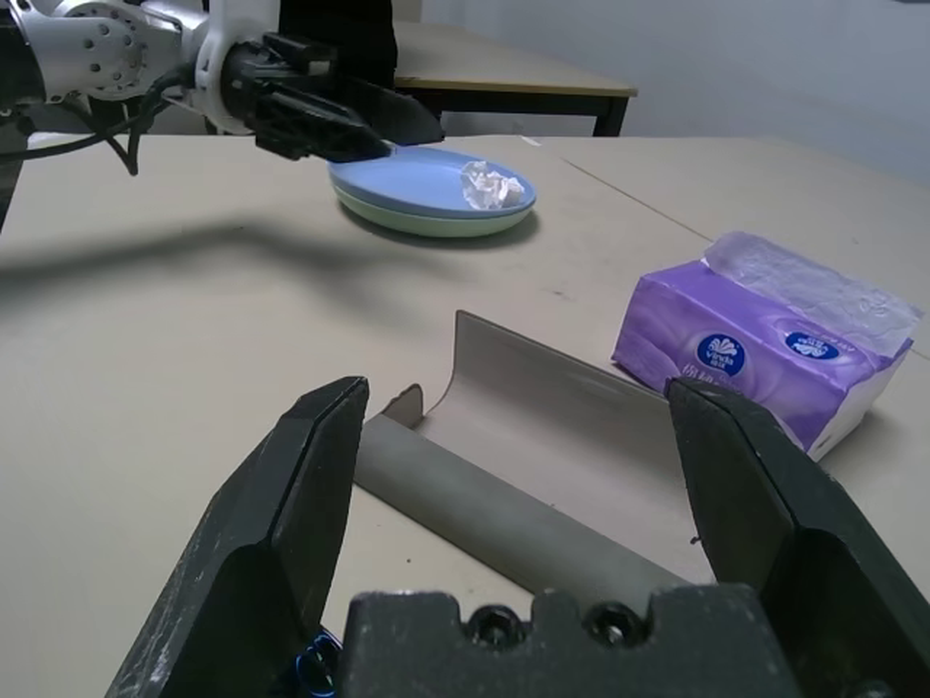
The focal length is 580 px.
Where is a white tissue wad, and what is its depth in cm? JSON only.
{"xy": [493, 183], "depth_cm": 49.4}
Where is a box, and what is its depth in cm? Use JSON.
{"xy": [754, 356], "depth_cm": 28.0}
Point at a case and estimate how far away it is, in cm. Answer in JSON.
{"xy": [507, 436], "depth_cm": 28.7}
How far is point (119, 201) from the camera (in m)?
0.460
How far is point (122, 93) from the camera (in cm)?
33.8
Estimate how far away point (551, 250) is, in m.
0.498
